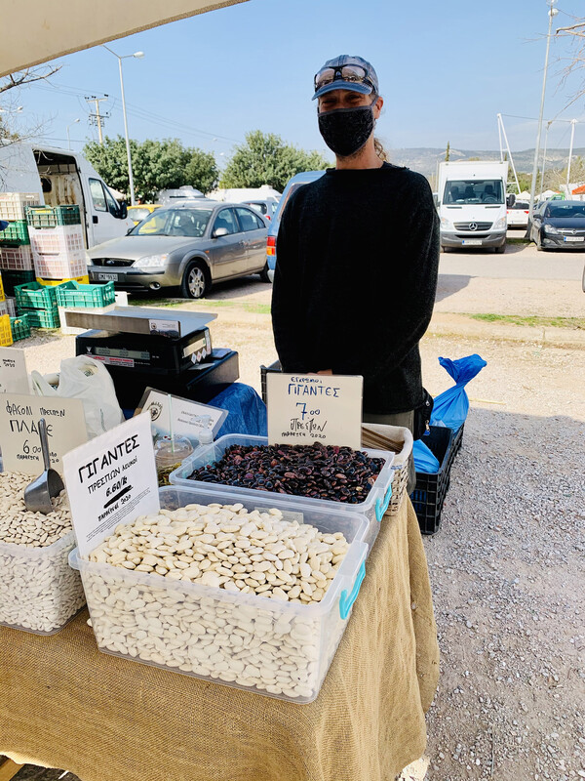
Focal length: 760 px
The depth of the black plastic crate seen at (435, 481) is 92.1 inches.
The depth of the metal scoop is 46.3 inches.
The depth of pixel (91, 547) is 42.1 inches.
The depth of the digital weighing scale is 74.3 inches.
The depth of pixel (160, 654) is 41.1 inches.
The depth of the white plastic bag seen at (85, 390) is 63.9 inches.
